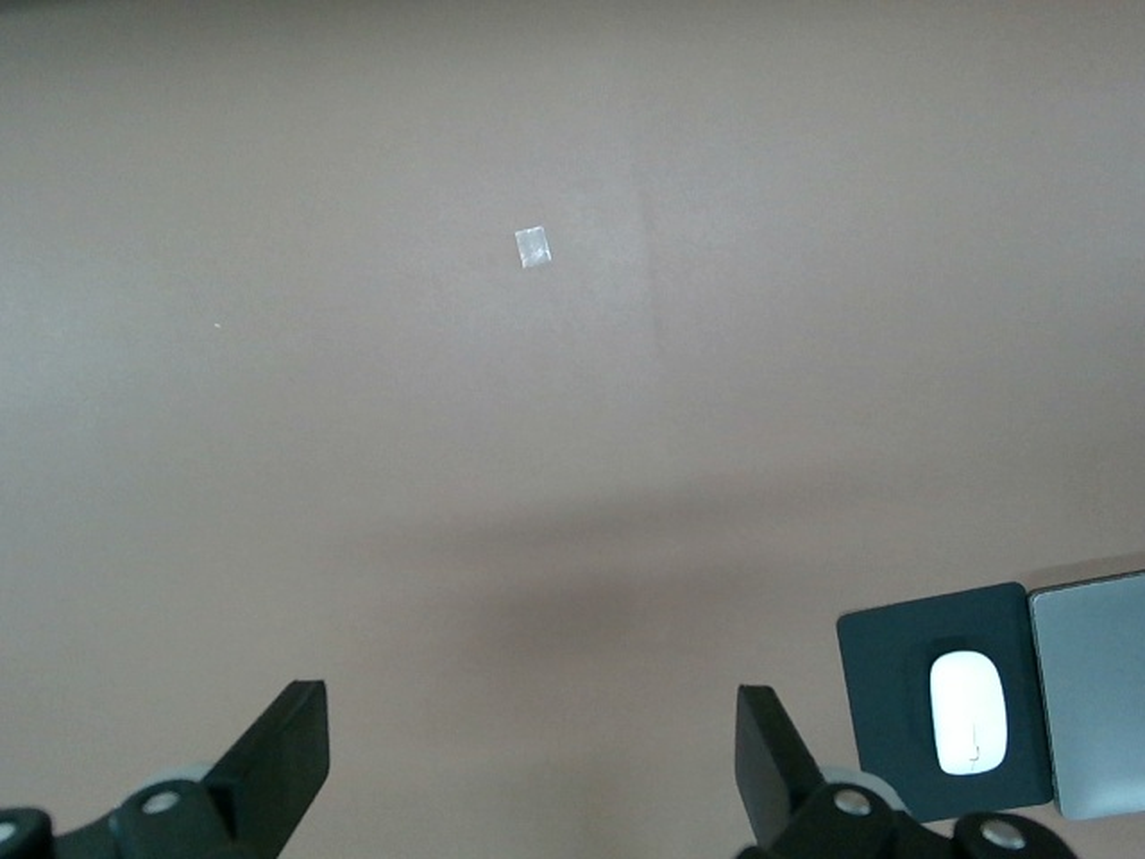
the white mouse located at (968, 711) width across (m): 0.061
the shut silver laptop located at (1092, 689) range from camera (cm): 58.6
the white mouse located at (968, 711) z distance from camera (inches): 23.3
